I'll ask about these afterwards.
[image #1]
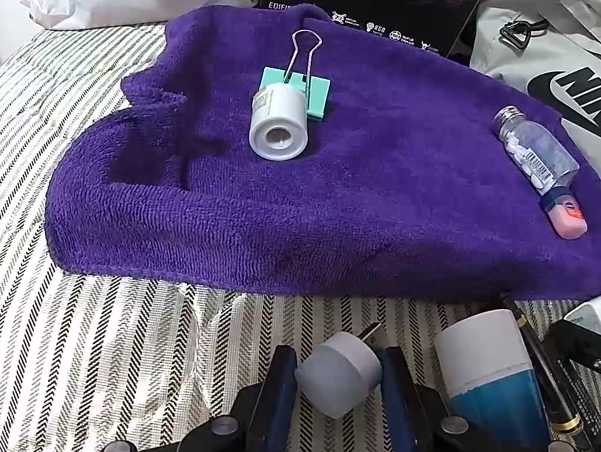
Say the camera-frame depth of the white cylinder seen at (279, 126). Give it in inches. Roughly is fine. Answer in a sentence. The white cylinder seen at (279, 126) sits about 6 inches away.
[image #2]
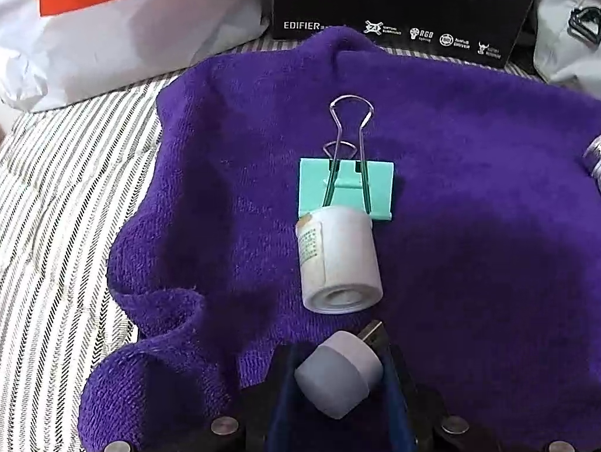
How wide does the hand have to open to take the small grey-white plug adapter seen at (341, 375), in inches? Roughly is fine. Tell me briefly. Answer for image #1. Around 1 inch, I'd say.
